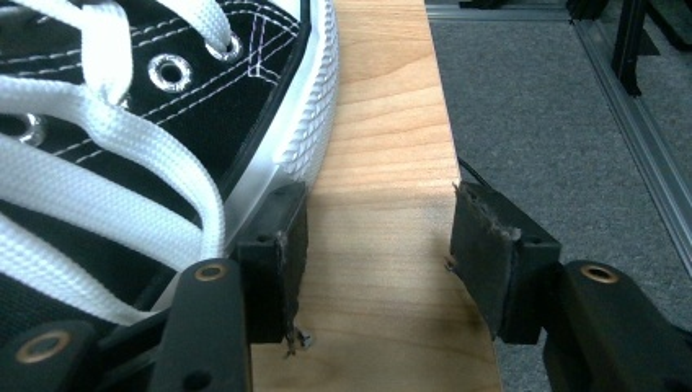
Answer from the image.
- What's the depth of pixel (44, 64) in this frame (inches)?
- 2.8 in
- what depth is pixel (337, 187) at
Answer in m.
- 0.121 m
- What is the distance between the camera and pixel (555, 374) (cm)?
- 6.6 cm
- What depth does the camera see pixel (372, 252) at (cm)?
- 10.9 cm
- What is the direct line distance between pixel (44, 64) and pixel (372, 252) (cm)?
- 9.0 cm
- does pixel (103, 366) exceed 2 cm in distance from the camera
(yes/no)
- yes
